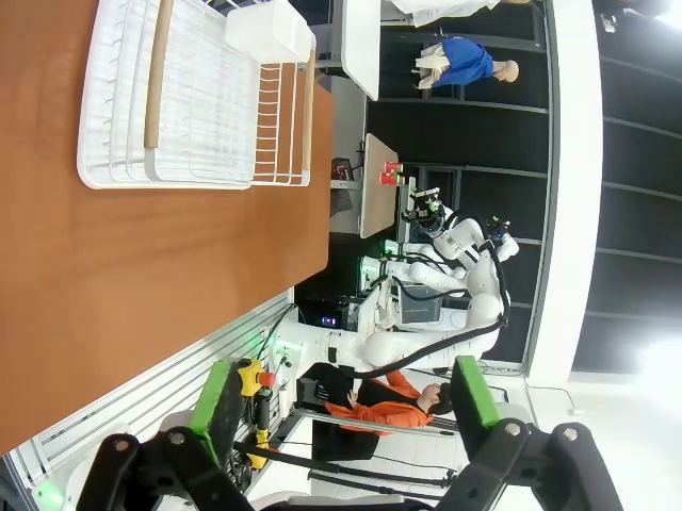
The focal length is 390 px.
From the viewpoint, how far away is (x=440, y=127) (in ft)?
15.175

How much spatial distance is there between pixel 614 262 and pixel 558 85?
7.881 ft

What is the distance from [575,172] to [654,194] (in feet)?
4.145

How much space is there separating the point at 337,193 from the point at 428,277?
0.925 meters

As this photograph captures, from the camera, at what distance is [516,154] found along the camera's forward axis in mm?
4407

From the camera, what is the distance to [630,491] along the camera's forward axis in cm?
221.8

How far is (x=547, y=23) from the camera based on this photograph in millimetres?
3843

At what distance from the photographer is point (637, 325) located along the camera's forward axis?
419.5 cm

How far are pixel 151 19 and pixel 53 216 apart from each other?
30.8cm

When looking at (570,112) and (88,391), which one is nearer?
(88,391)

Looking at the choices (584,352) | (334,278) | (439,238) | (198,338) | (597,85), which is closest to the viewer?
(198,338)

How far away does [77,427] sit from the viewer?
45.2 cm

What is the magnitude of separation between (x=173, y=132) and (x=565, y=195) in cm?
488.9

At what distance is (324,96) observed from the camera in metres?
1.138

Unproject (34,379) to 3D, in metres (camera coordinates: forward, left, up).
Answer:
(0.318, 0.337, -0.130)

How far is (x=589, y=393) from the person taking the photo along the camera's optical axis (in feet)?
13.283

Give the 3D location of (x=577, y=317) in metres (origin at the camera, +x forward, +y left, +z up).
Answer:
(4.376, -3.128, -0.729)

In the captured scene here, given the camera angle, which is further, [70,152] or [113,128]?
[113,128]

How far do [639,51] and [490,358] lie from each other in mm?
4866

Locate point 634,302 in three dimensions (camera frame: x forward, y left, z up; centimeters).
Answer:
(417.8, -405.1, -55.6)

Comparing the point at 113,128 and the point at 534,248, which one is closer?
the point at 113,128

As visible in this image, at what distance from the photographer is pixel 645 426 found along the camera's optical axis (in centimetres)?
307.3

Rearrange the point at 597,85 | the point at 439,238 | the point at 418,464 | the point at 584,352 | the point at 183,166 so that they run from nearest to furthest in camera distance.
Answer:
the point at 183,166 < the point at 439,238 < the point at 418,464 < the point at 597,85 < the point at 584,352
